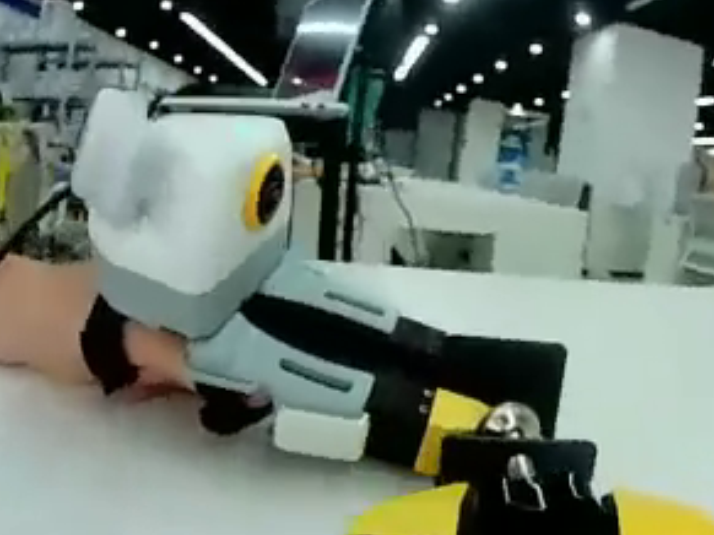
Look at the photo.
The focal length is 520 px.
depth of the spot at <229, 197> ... 168 millimeters
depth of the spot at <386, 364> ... 205 millimeters
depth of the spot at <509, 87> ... 4798 millimeters
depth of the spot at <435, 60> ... 5050 millimeters
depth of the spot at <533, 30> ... 4541 millimeters
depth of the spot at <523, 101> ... 4771 millimeters
